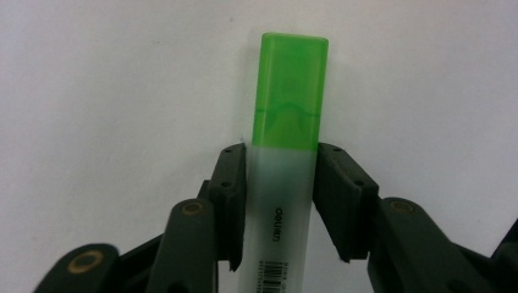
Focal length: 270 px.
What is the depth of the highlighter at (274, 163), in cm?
8.6
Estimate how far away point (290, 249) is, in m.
0.087
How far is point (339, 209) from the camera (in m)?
0.075
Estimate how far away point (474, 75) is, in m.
0.107
